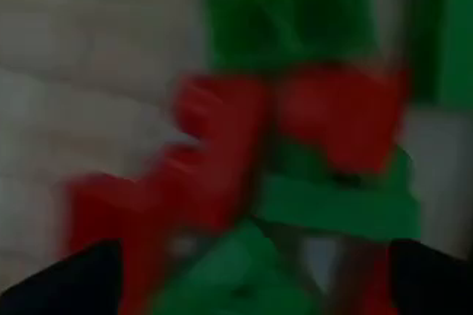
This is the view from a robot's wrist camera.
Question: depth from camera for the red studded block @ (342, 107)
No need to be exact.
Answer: 7 inches

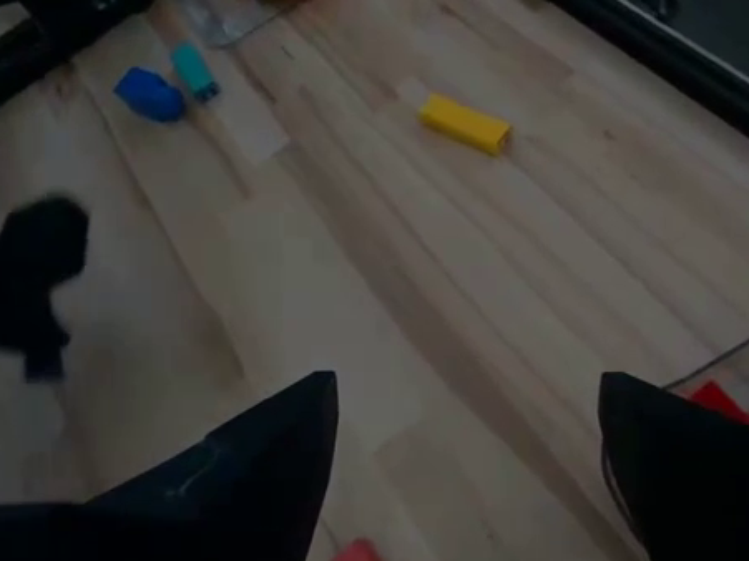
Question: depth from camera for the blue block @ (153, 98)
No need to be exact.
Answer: 20 inches

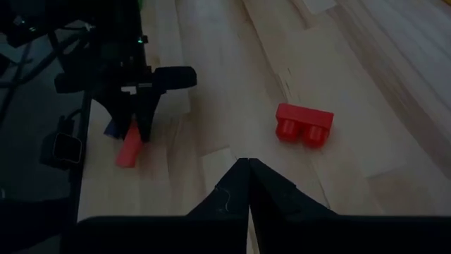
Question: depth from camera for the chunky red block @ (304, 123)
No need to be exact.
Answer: 10 inches

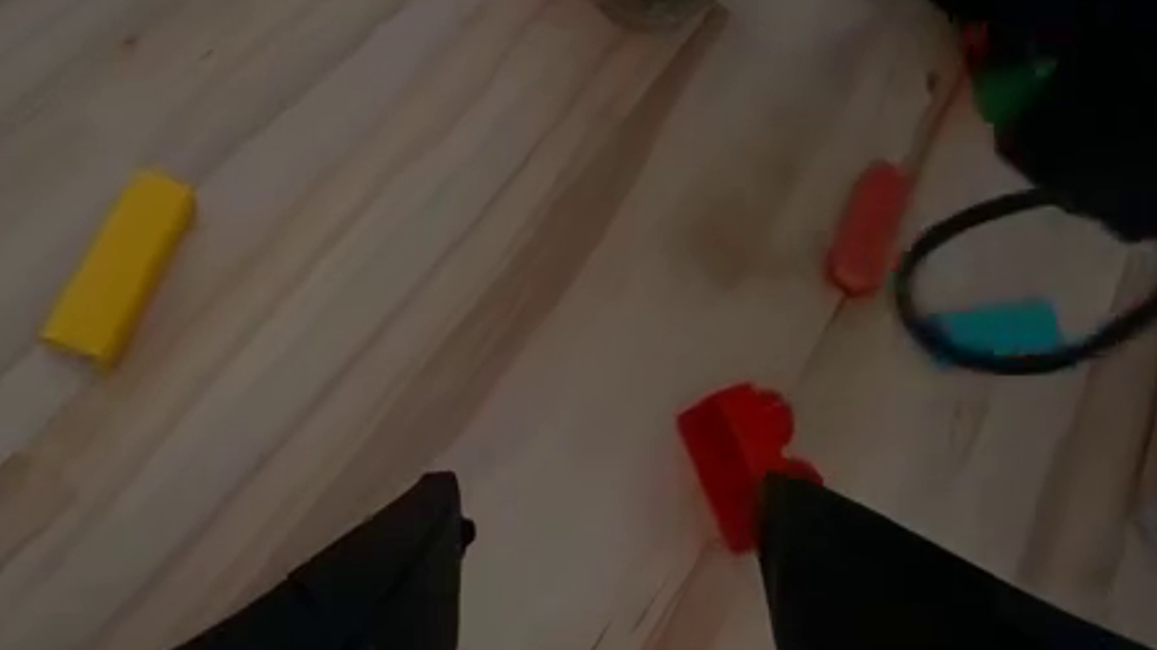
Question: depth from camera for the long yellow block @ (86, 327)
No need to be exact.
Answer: 12 inches

